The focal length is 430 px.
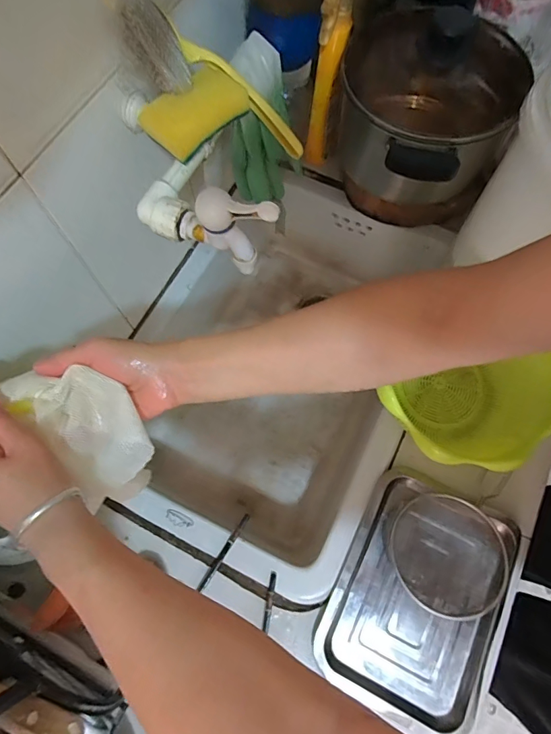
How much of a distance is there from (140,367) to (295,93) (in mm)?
499

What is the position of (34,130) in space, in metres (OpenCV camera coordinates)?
(-0.238, -0.233, 0.420)

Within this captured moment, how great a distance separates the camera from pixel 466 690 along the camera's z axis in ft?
1.563

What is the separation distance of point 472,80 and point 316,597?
66.5 centimetres

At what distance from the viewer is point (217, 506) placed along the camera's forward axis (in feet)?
2.309

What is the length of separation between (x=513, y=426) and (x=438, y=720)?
348 millimetres

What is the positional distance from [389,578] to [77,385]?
1.383ft

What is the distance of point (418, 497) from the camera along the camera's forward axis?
0.539 m

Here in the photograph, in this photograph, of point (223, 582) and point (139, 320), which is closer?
point (223, 582)

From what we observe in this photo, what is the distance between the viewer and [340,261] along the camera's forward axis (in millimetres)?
808

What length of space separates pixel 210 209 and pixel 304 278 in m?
0.522

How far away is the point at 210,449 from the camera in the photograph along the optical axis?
0.740 m

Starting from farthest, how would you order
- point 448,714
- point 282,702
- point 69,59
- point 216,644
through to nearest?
1. point 448,714
2. point 69,59
3. point 216,644
4. point 282,702

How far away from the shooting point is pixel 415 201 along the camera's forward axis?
1.980 feet

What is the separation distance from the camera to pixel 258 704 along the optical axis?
201 mm

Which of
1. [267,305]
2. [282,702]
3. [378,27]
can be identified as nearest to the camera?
[282,702]

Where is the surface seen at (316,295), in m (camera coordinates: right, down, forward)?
(0.082, -0.144, 0.852)

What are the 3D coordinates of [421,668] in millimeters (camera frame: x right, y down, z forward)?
(166, 342, 483)

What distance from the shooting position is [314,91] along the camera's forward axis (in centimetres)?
62.4

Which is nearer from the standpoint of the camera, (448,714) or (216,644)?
(216,644)

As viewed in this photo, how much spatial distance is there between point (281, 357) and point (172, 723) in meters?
0.232

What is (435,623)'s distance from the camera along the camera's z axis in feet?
1.640
